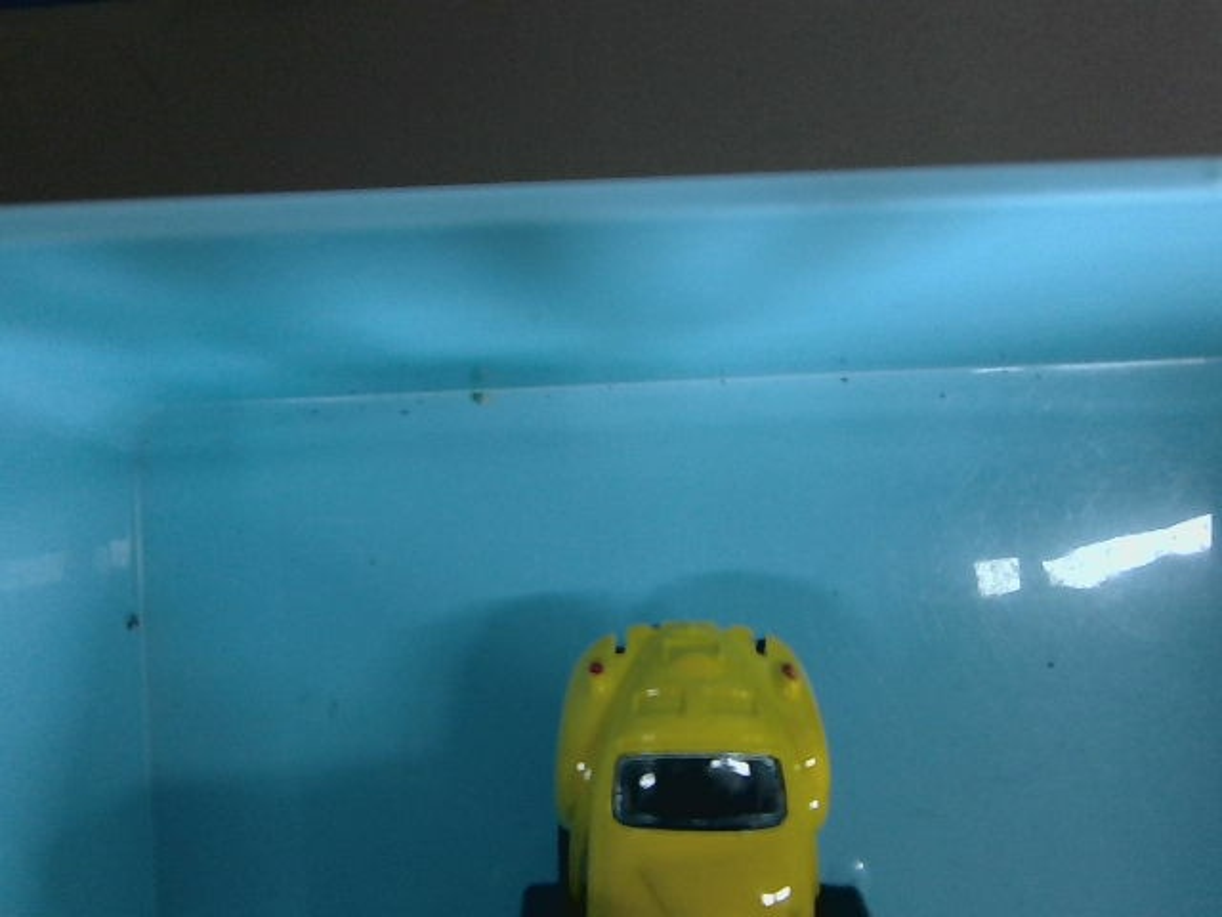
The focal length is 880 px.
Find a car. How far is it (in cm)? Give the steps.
Location: (694, 768)
Edge pixels: (556, 768), (829, 768)
Size in the image = 829 − 556 = 273 px
Real size ≈ 4.5 cm
Distance from the camera = focal length × real size / size in the image = 880 × 4.5 / 273 = 14.5 cm
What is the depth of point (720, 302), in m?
0.135
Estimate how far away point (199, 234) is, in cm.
9.7
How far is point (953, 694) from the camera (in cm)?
19.5
